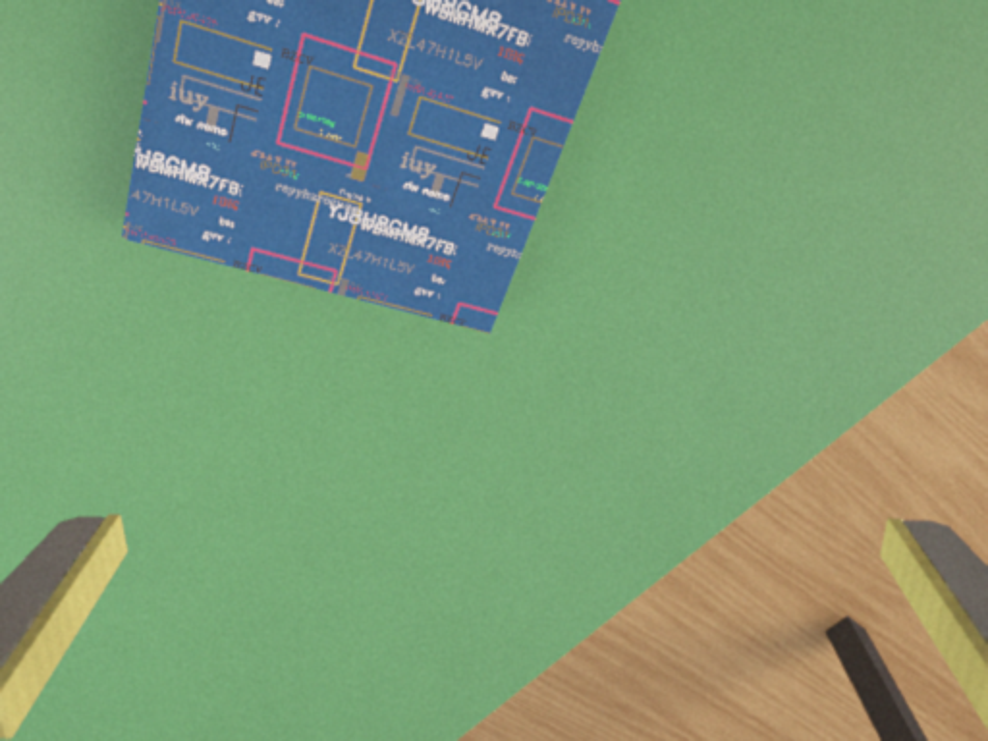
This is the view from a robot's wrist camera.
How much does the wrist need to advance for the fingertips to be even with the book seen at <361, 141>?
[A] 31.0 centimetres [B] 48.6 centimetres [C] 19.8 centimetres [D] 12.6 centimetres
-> C
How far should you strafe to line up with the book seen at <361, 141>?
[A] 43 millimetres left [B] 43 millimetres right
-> A
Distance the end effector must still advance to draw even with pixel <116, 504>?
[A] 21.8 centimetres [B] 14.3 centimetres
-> A
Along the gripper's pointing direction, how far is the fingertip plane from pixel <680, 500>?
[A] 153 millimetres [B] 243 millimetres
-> B
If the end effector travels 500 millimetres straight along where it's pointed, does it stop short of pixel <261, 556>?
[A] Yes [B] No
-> B
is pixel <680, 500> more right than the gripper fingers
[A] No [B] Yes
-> B
